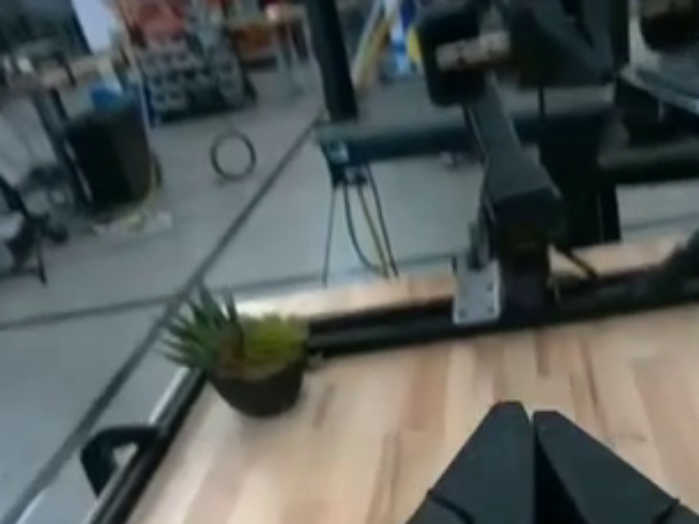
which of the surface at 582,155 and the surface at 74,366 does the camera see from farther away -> The surface at 74,366.
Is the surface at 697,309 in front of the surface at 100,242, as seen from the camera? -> Yes.
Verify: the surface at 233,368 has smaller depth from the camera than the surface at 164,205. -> Yes.
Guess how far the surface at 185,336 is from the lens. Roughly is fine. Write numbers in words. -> Eighty-one centimetres.
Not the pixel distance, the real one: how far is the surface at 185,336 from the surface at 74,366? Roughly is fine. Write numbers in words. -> Two hundred eleven centimetres.
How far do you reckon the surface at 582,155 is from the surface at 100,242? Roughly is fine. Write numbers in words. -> Three hundred eleven centimetres.
